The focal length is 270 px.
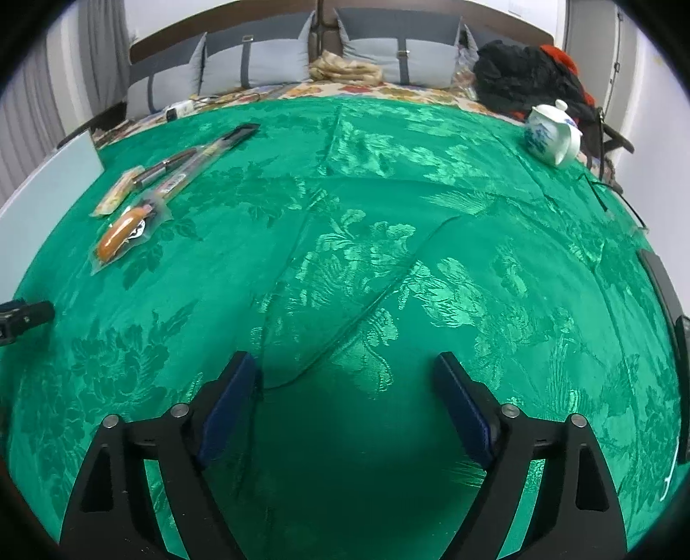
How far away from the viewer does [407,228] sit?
17.5 cm

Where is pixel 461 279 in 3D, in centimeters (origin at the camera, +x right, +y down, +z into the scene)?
(7.2, -0.4, 14.9)

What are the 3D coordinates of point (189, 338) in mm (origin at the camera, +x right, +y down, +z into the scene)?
(-83, 29, 126)

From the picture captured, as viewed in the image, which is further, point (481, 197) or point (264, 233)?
point (481, 197)

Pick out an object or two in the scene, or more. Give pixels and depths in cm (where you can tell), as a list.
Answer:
- beige bar [117, 192]
- white teapot [550, 136]
- sausage [119, 235]: 16.5 cm
- thin cable [374, 304]

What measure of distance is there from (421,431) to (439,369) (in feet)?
0.09

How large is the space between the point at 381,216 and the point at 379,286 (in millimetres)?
62

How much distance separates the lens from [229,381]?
84 millimetres

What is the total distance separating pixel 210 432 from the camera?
0.206ft

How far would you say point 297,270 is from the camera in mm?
154

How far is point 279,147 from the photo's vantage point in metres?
0.27

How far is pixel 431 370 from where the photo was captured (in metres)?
0.12

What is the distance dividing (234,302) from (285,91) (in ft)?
3.29

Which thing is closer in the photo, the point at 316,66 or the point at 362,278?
the point at 362,278

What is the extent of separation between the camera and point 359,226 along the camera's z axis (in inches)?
6.95

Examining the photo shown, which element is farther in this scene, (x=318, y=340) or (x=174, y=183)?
(x=174, y=183)

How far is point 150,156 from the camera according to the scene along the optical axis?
31.3cm

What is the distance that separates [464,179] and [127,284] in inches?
11.93
